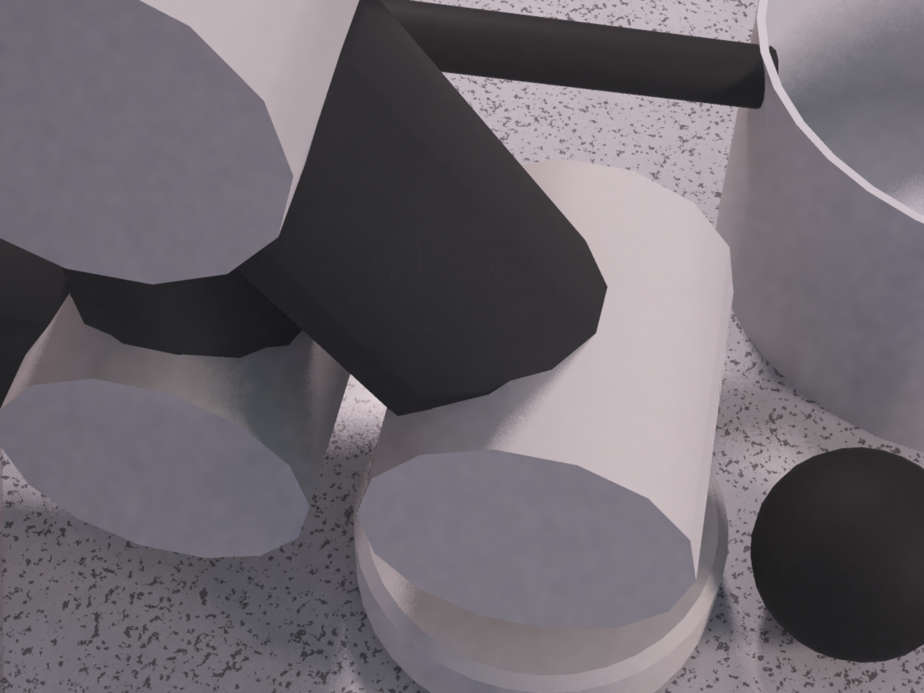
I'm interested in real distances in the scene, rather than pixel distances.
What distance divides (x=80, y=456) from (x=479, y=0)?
34.1 cm

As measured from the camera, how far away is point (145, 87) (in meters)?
0.30

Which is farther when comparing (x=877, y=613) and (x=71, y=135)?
(x=877, y=613)

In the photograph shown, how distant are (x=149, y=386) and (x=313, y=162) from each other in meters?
0.10

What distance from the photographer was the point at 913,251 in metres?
0.49

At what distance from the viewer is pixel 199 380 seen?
418 mm

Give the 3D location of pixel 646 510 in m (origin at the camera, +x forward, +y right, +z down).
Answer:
(0.393, 0.047, 0.042)

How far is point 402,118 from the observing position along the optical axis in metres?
0.36

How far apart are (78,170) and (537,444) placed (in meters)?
0.13

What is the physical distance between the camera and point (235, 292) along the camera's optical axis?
40.2 centimetres

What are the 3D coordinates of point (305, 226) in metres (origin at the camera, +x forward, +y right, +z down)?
(0.357, -0.037, -0.028)

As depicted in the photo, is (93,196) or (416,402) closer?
(93,196)

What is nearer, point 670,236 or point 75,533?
point 670,236

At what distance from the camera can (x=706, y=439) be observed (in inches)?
16.73

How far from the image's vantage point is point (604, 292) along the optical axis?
41.5 centimetres

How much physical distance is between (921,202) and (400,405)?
31.1 centimetres

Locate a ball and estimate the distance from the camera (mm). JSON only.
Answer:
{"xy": [845, 554], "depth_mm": 465}

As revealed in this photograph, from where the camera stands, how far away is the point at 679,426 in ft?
1.34
